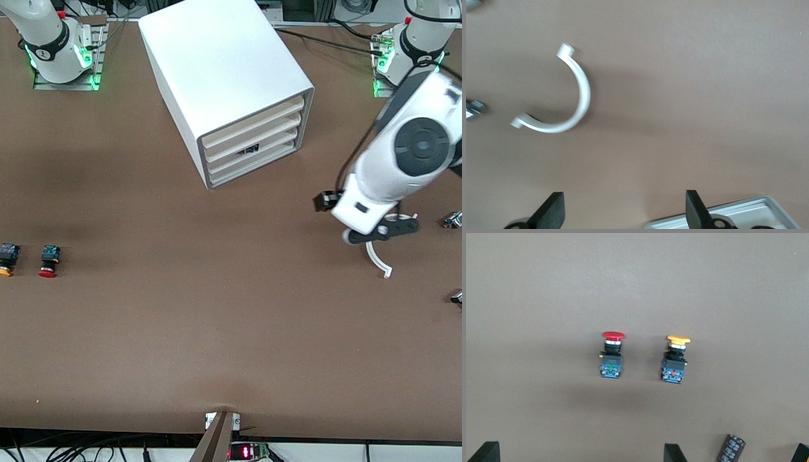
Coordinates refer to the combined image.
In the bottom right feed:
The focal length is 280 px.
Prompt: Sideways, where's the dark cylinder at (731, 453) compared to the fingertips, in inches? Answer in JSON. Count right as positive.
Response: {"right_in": 9.6}

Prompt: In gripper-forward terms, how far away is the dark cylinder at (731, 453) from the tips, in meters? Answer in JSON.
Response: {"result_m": 0.313}

